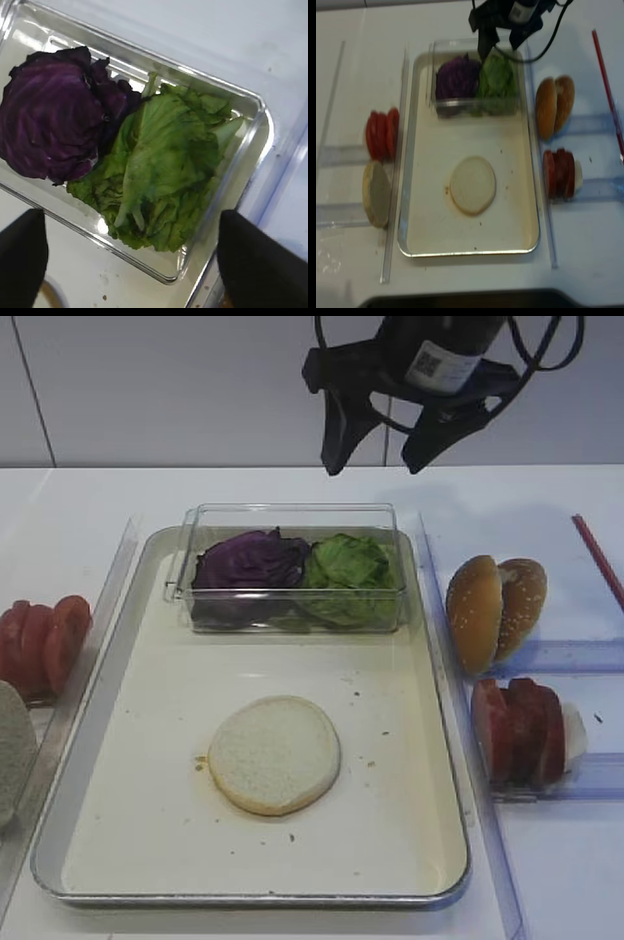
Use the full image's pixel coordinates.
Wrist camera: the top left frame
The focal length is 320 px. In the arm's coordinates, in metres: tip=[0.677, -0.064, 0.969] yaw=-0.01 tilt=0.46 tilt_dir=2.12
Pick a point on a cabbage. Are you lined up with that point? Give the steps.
Cabbage: at (50, 124)
Where the gripper would land: (171, 193)
Offset right in the picture ~ -0.084 m
Offset up in the picture ~ 0.050 m
Picture right, in the arm's axes = (cos(yaw), sin(yaw)) = (cos(-0.01), sin(-0.01)) = (1.000, -0.010)
Picture up, in the arm's axes = (-sin(yaw), cos(yaw)) = (0.010, 1.000)
Move = offset right * picture right + offset up * picture up = -0.084 * (1.000, -0.010) + 0.050 * (0.010, 1.000) = (-0.084, 0.051) m
New position = tip + move = (0.677, -0.064) + (-0.084, 0.051) = (0.593, -0.013) m
Distance to move = sqrt((-0.084)**2 + 0.051**2) = 0.098 m
Lined up (within 0.02 m)? 0.098 >= 0.02, so no
